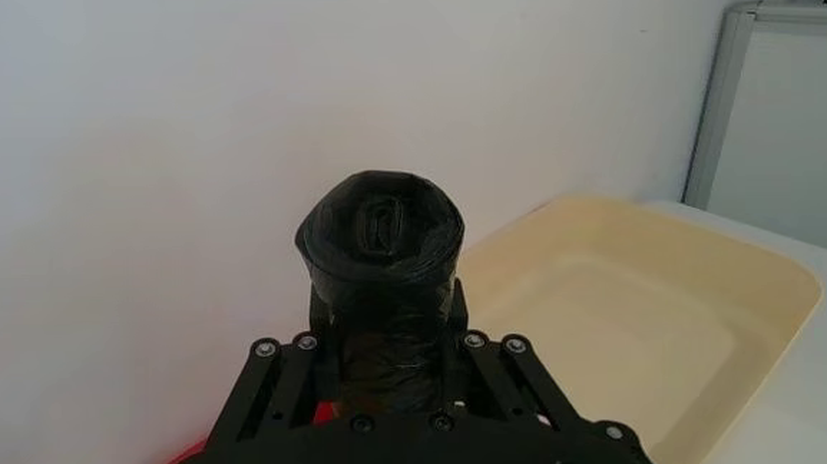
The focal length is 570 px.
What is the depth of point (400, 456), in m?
0.107
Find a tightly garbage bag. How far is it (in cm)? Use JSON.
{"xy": [380, 242], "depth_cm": 14.7}
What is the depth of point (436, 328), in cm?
15.5
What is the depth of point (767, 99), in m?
0.814
